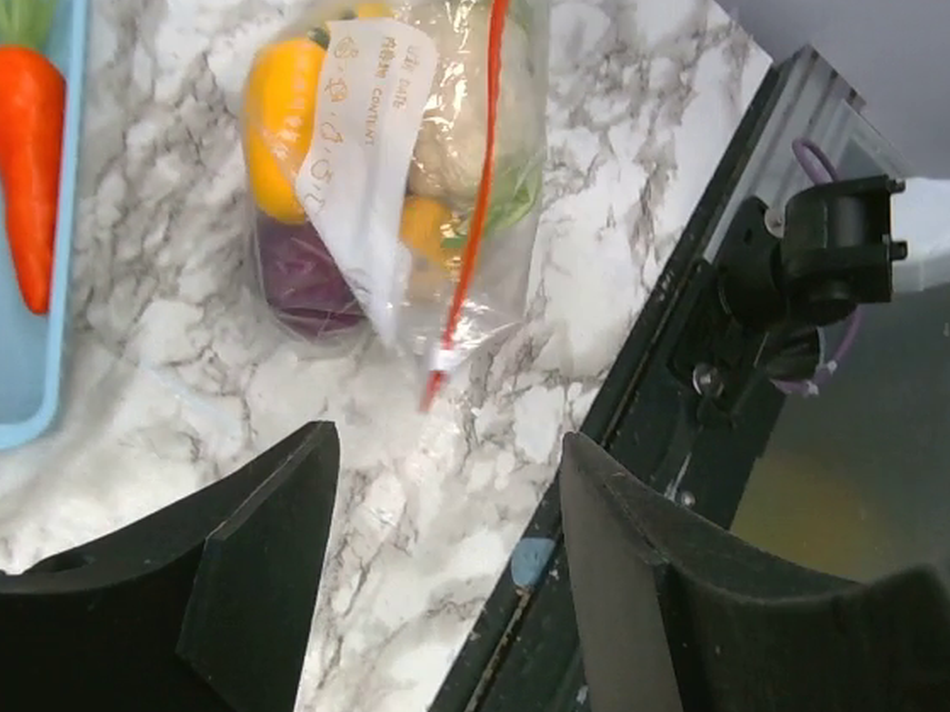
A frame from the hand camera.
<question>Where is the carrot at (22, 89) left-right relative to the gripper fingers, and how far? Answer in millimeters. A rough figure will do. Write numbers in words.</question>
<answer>Two hundred twenty-six millimetres to the left</answer>
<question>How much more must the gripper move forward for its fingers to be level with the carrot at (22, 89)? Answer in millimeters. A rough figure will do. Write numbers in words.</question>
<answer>Two hundred forty-seven millimetres</answer>
